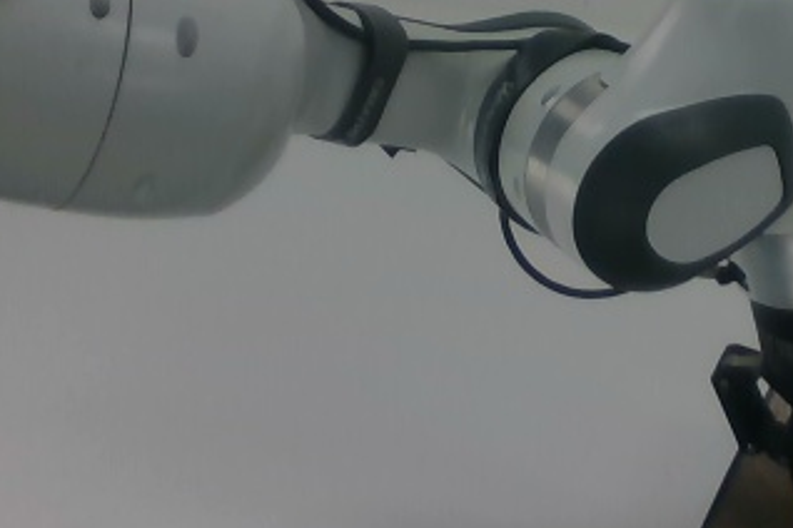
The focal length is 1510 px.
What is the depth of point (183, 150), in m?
0.532
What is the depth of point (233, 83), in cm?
53.6
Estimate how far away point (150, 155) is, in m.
0.527
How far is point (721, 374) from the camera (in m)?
0.832
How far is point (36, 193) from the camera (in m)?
0.533
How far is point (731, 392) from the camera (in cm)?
83.6
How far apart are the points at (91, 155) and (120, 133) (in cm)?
1.5
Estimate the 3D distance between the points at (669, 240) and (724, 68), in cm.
7.9
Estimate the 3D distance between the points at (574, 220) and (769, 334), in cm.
16.9
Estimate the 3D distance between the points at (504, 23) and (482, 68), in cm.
3.6
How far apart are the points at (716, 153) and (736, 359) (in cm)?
22.9
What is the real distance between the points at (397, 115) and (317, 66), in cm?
6.0
